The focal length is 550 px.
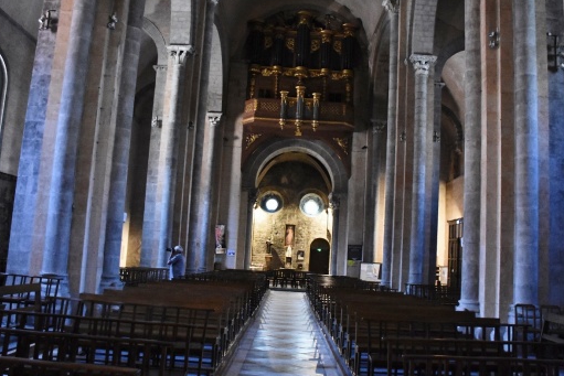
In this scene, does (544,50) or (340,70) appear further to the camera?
(340,70)

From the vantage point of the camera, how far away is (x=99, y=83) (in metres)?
10.1

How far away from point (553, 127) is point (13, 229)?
9249 mm

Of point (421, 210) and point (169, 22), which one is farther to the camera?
point (169, 22)

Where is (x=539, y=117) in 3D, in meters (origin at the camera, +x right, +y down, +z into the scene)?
(4.32, -1.19, 9.11)

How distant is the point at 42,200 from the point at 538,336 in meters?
7.88

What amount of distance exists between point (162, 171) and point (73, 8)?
745cm

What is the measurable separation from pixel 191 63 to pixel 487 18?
35.2ft

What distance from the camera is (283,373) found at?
7.20 metres

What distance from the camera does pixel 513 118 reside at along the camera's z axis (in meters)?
9.23

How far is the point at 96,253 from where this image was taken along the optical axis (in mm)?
10182

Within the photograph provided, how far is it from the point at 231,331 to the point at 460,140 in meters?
22.5

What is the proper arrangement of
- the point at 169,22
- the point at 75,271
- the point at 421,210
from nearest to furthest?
the point at 75,271 < the point at 421,210 < the point at 169,22

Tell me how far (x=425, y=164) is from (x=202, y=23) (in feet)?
29.5

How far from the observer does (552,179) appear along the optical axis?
29.5 ft

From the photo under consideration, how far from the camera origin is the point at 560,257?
344 inches

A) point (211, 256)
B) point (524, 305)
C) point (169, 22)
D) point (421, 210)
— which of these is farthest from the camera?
point (211, 256)

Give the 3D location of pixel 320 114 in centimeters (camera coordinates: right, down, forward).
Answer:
(202, -387, 2853)

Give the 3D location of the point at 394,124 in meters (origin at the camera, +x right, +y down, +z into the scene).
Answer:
(3.83, -2.18, 18.50)

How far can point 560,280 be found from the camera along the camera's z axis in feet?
28.5

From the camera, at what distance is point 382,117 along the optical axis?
89.9ft

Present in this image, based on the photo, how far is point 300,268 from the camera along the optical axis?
3902cm

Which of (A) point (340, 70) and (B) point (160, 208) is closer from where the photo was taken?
(B) point (160, 208)
